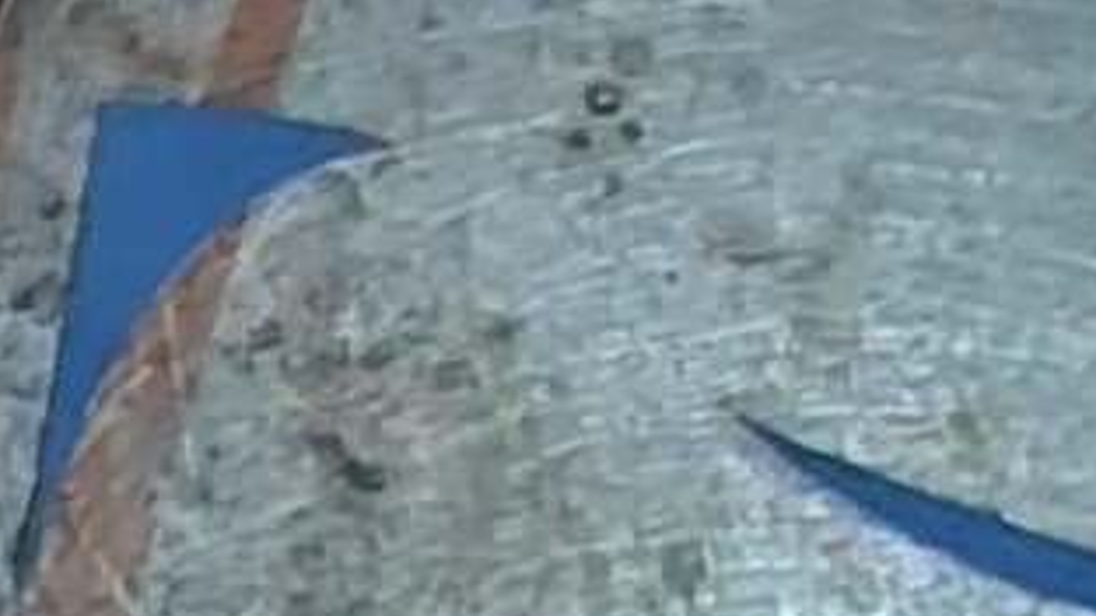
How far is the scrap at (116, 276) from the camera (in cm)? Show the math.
Edge pixels: (382, 139), (14, 586)
Real span ≈ 11.5 cm
Span in the image = √((382 - 14)² + (586 - 139)²) = 579 px
Focal length ≈ 2170 px
Distance = focal length × real span / span in the image = 2170 × 11.5 / 579 = 43.1 cm
